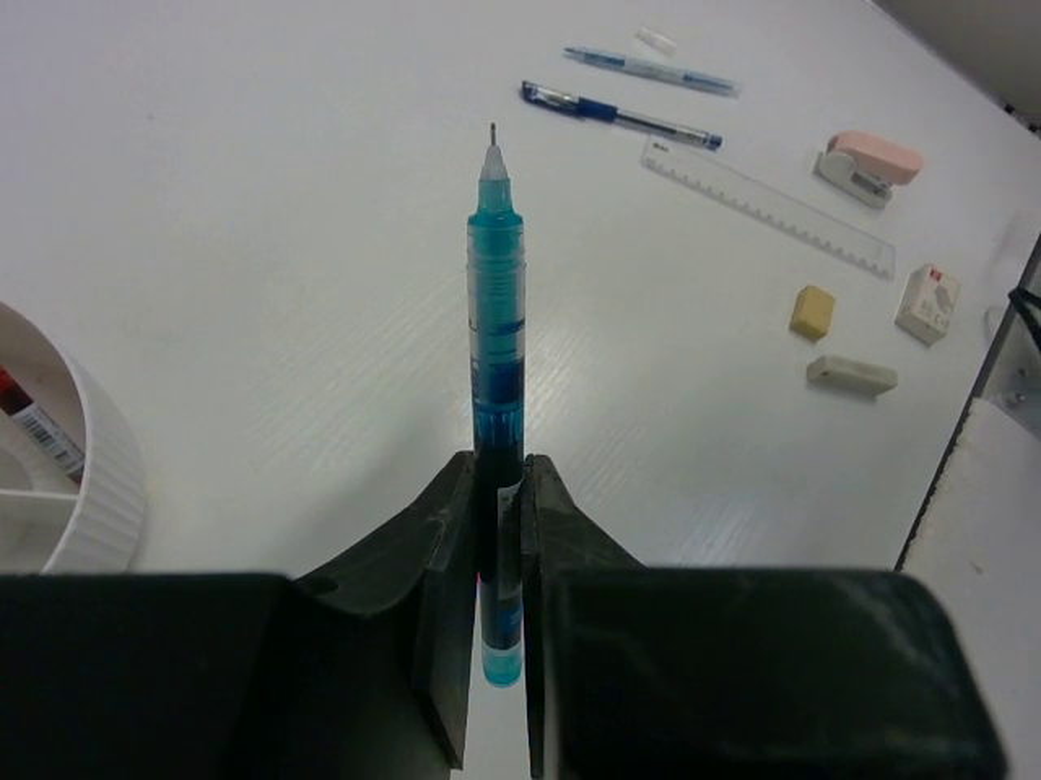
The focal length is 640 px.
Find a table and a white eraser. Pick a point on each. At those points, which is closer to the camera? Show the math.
Table: pixel (244, 213), depth: about 35.8 cm
White eraser: pixel (851, 374), depth: about 40.5 cm
Depths: 35.8 < 40.5
Closer: table
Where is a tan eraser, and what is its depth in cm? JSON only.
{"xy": [810, 309], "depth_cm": 42.5}
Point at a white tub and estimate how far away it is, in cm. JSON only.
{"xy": [98, 472], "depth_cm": 21.7}
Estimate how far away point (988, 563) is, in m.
0.396
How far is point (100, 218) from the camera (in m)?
0.335
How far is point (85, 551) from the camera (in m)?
0.217
